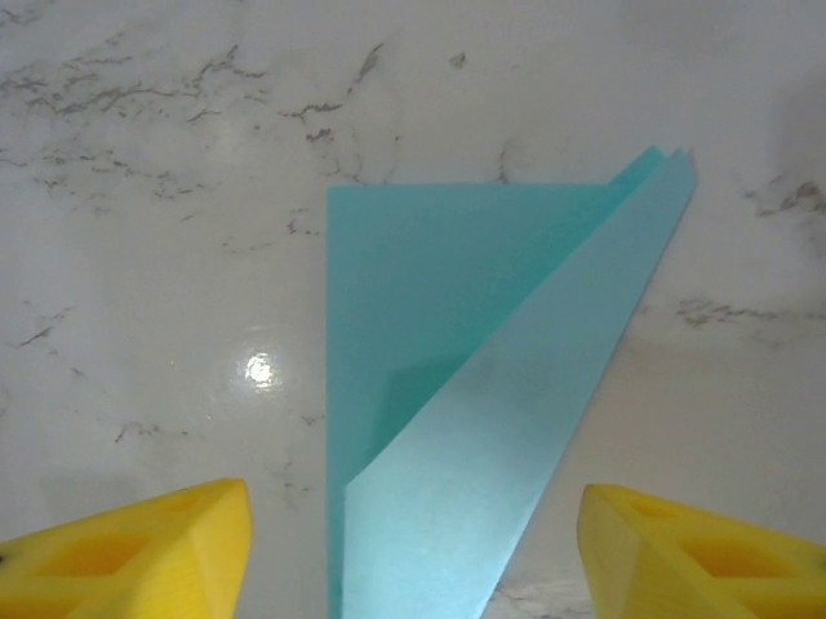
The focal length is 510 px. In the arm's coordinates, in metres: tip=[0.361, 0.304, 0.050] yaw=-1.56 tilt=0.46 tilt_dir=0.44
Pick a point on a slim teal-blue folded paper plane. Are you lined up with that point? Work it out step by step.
Slim teal-blue folded paper plane: at (439, 387)
Going straight down, the gripper lands at: (444, 456)
Offset right in the image ≈ -0.001 m
Offset up in the image ≈ 0.017 m
Image right, in the arm's axes = (cos(yaw), sin(yaw)) = (cos(-1.56), sin(-1.56)) = (0.011, -1.000)
Image up, in the arm's axes = (-sin(yaw), cos(yaw)) = (1.000, 0.011)
Move = offset right · image right + offset up · image up = -0.001 · (0.011, -1.000) + 0.017 · (1.000, 0.011) = (0.017, 0.001) m
Target = tip + move = (0.361, 0.304) + (0.017, 0.001) = (0.378, 0.305) m
Length of the move = √(0.017² + 0.001²) = 0.017 m
Lined up (within 0.02 m)? 0.017 < 0.02, so yes
